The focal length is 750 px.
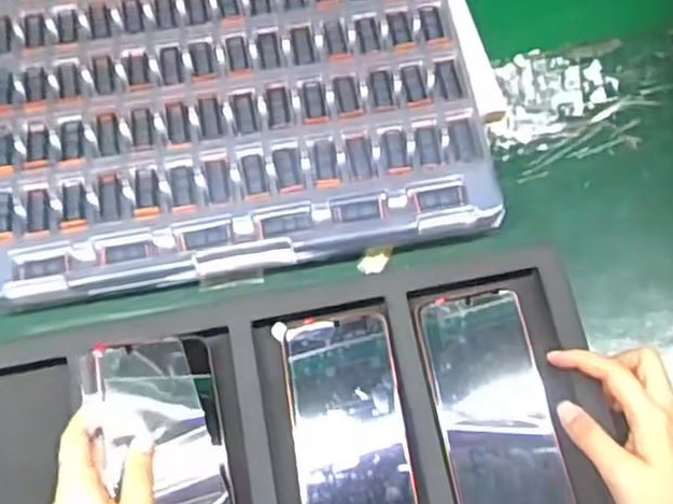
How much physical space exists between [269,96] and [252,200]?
0.317 feet

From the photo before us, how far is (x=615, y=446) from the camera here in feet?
1.600

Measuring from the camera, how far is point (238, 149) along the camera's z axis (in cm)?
59.8

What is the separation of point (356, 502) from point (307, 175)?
0.247m

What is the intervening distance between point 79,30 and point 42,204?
0.164 m

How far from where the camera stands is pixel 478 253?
1.928 feet

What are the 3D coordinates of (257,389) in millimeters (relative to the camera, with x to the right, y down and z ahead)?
(-57, 99, 543)

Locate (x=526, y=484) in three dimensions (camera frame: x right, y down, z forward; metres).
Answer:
(0.132, 0.161, 0.515)

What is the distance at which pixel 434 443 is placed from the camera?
528 mm

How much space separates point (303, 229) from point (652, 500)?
0.305 m

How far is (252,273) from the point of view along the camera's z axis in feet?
1.916

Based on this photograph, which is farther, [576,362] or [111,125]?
[111,125]

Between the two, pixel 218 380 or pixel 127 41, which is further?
pixel 127 41

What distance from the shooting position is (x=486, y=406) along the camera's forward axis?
1.759 feet

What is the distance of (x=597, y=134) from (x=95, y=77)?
0.426 meters

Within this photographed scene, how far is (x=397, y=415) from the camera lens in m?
0.536

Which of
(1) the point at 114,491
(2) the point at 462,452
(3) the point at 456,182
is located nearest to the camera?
(1) the point at 114,491

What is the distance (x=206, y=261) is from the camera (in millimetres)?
571

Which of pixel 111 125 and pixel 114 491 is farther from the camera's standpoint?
pixel 111 125

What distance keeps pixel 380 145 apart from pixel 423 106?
0.051 meters

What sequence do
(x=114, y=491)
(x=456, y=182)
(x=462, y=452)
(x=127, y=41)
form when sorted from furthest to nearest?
(x=127, y=41) > (x=456, y=182) > (x=462, y=452) > (x=114, y=491)

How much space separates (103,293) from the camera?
0.577 meters

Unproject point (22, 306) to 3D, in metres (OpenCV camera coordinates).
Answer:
(-0.233, 0.040, 0.568)
